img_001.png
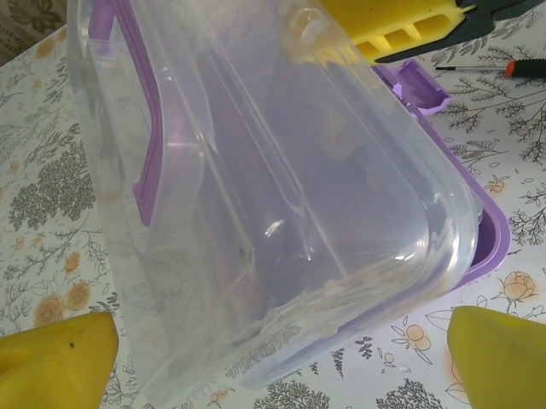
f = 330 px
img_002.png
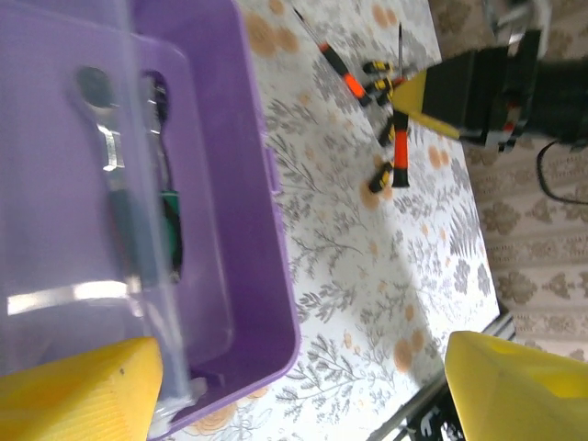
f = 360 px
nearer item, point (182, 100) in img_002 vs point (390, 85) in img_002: Point (182, 100) in img_002.
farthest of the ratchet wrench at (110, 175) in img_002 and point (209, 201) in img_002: Point (209, 201) in img_002.
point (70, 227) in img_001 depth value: 367 millimeters.
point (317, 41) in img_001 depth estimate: 123 millimeters.
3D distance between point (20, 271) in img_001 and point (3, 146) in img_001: 202 millimeters.
